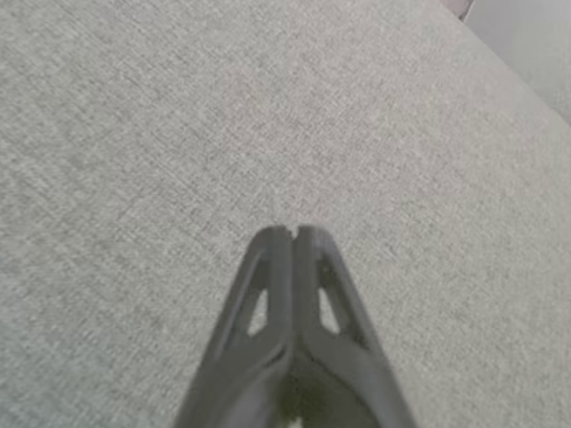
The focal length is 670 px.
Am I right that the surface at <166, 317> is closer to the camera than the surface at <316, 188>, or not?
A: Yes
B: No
A
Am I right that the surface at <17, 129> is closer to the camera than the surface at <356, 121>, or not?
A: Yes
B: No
A
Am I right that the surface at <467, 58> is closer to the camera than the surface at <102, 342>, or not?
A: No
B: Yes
A
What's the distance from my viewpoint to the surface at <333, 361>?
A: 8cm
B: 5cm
A
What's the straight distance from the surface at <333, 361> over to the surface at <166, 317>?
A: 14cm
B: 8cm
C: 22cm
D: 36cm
B
